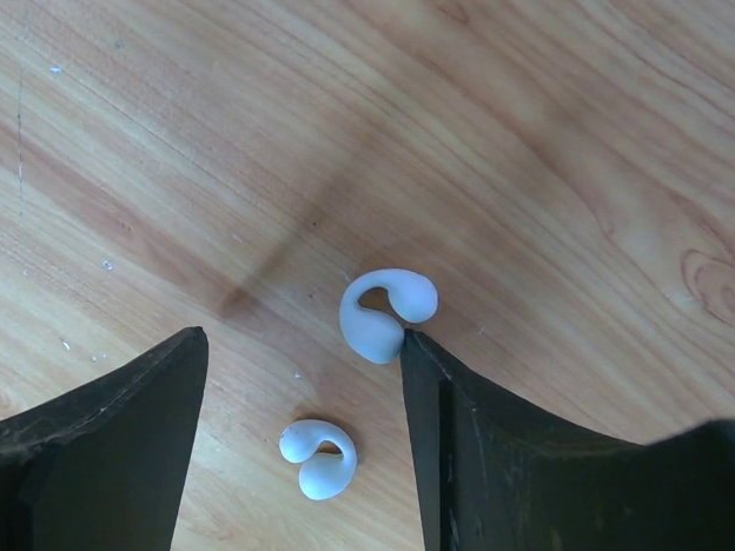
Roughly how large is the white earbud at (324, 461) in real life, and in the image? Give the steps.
Real size ≈ 2.7 cm
Edges: (302, 421), (340, 491)
Apparent size = √((340 - 302)² + (491 - 421)²) = 80 px
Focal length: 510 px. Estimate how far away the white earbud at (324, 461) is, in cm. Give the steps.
Distance = focal length × real size / apparent size = 510 × 2.7 / 80 = 17.2 cm
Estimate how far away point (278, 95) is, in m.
0.12
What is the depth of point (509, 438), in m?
0.07
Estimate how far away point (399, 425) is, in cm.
16.7
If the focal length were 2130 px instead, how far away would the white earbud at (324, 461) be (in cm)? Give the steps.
Distance = focal length × real size / apparent size = 2130 × 2.7 / 80 = 71.9 cm
